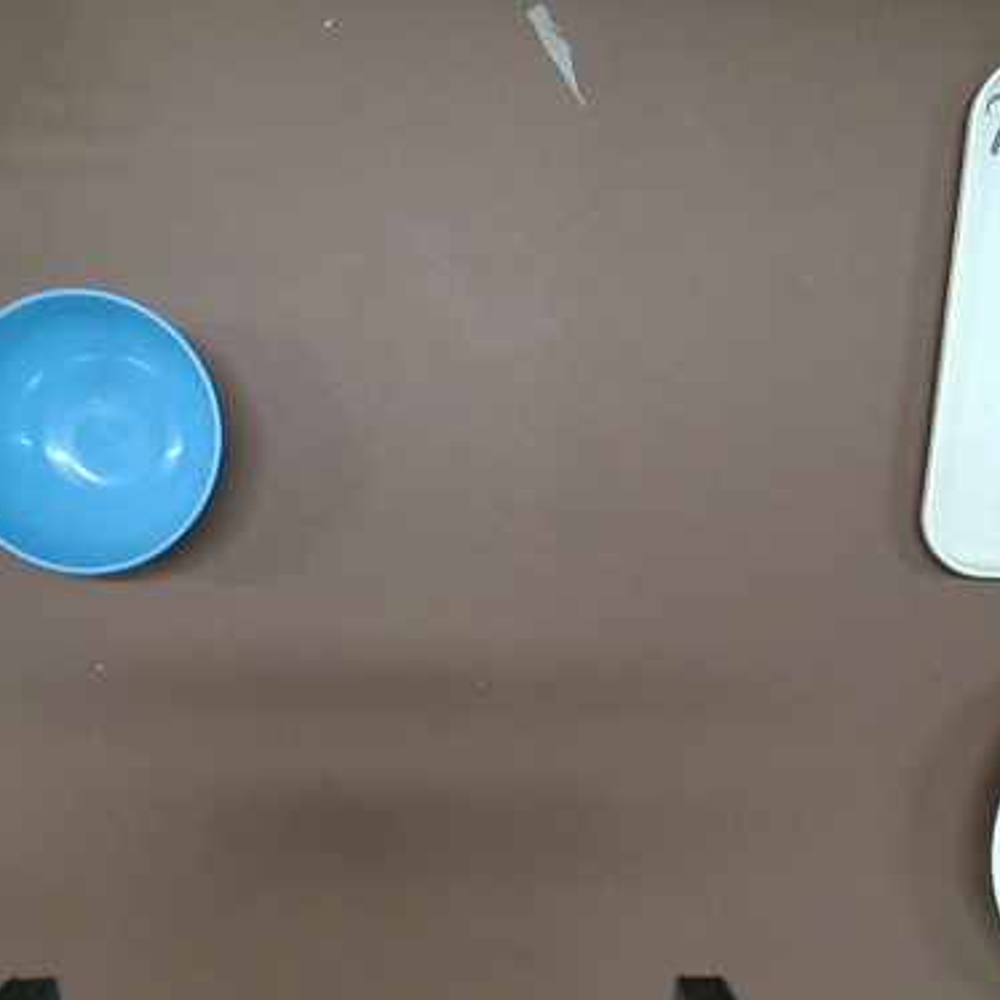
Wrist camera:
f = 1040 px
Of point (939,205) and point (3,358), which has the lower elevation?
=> point (939,205)
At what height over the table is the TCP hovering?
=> 16 inches
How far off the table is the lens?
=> 22 inches
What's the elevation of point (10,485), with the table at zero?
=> 1 inch
